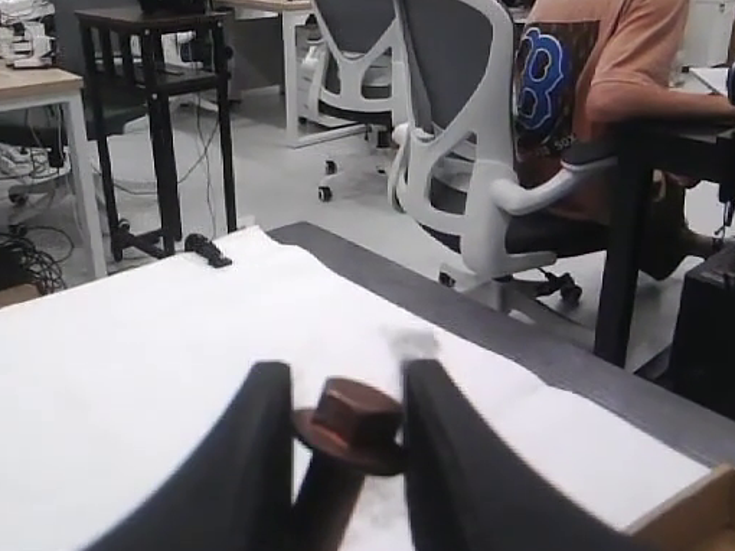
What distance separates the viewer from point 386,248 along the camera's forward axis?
102.99 inches

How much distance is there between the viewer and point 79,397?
0.557 m

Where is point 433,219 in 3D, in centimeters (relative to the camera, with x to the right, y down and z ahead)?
(15.9, -13.5, 171.9)

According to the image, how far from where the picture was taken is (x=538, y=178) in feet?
5.342

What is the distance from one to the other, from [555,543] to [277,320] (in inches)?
23.69

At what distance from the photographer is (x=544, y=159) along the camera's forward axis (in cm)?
164.8

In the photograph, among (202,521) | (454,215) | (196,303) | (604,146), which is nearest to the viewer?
(202,521)

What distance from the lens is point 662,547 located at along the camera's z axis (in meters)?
0.410

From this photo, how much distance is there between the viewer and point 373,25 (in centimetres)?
267.1

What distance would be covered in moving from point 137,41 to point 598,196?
4.631ft

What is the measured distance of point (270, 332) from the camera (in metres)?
0.647

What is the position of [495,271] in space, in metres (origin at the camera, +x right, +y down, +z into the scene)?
(0.293, -0.009, 1.649)

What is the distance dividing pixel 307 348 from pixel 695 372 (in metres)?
1.328

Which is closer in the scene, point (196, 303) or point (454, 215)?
point (196, 303)

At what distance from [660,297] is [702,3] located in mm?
4343

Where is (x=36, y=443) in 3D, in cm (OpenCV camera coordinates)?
(-23.5, 11.8, 51.0)

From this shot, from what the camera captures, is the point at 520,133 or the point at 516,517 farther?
the point at 520,133

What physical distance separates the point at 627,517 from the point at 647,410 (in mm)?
122

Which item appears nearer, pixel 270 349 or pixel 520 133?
pixel 270 349

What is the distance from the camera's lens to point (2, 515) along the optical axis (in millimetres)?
451

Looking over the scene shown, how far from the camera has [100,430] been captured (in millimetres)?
523

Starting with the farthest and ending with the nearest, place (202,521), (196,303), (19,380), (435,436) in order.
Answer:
(196,303)
(19,380)
(435,436)
(202,521)

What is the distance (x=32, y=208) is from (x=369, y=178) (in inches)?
57.41
